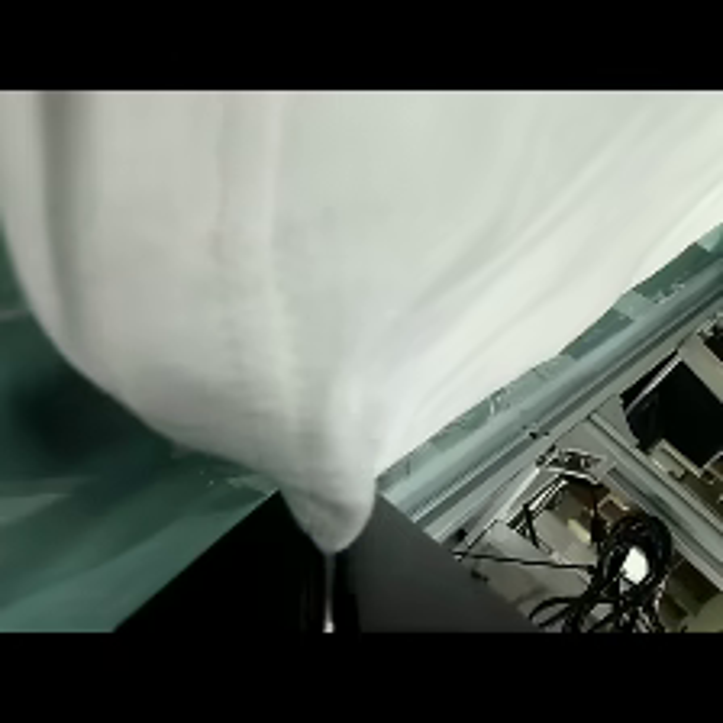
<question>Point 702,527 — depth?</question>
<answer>around 38.5cm</answer>
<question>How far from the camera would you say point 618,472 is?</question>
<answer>around 39.7cm</answer>
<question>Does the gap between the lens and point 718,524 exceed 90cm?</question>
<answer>nope</answer>
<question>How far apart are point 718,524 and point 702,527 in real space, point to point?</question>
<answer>around 1.0cm</answer>
